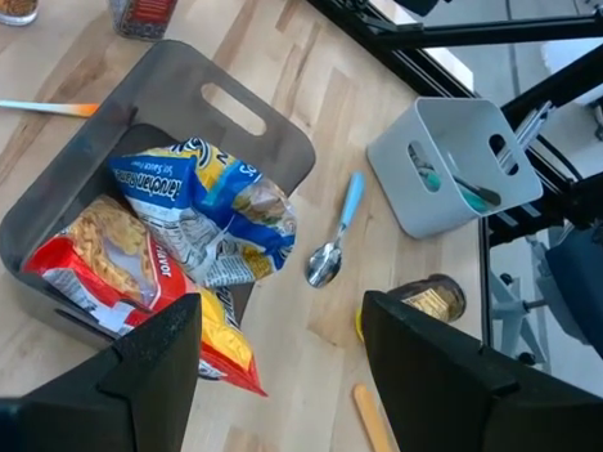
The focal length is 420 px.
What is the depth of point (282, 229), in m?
0.241
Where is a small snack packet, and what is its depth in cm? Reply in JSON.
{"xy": [215, 213], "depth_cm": 22.1}
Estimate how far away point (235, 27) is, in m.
0.452
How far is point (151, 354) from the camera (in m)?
0.071
